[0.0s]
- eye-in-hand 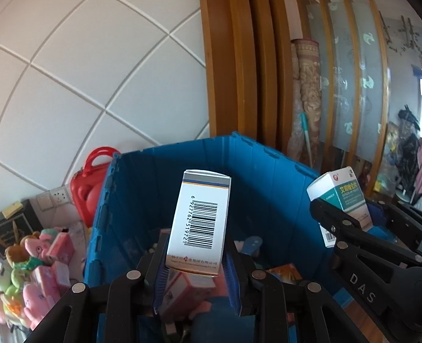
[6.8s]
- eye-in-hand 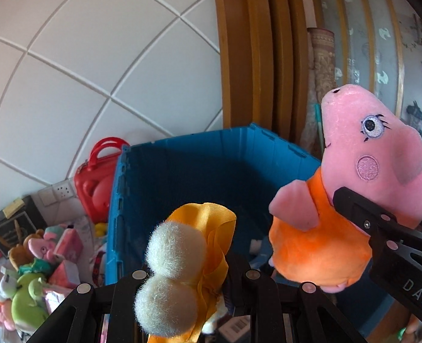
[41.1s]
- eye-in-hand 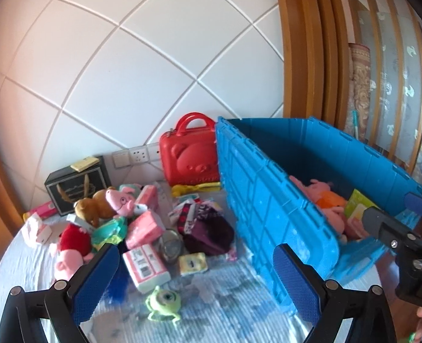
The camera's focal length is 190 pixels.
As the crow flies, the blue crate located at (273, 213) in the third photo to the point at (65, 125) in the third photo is 84.2 cm.
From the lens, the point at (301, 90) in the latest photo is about 79.5 cm away.
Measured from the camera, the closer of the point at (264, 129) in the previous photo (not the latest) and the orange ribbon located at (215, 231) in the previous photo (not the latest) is the orange ribbon located at (215, 231) in the previous photo (not the latest).
